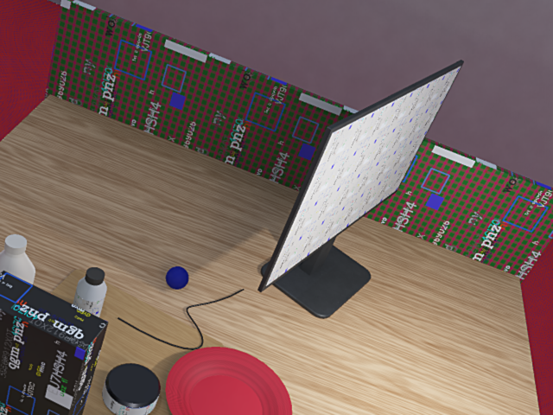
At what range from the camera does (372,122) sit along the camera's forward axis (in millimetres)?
1256

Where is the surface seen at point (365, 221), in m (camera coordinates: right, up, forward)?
(0.210, -0.034, 1.793)

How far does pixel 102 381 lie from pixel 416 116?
758 millimetres

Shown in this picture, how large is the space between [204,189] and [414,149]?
0.467 meters

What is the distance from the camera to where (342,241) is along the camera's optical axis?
169.9 cm

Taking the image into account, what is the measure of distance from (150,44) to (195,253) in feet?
1.623

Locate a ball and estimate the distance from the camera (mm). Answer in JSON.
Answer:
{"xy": [177, 277], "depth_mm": 1376}

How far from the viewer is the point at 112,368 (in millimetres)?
1170

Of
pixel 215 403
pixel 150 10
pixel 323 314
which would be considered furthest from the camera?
pixel 150 10

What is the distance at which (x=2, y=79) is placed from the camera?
3.427 metres

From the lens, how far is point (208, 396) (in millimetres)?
1224

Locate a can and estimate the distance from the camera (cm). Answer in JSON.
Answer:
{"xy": [130, 390], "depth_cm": 114.5}

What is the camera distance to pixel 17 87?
3419 millimetres

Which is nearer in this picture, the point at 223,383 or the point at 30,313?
the point at 30,313

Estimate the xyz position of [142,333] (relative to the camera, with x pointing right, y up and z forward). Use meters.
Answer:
(-0.229, -0.214, 1.290)

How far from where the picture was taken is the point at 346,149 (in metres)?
1.225

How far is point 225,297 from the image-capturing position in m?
1.422

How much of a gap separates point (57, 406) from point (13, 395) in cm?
6.9

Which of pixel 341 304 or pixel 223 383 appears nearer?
pixel 223 383
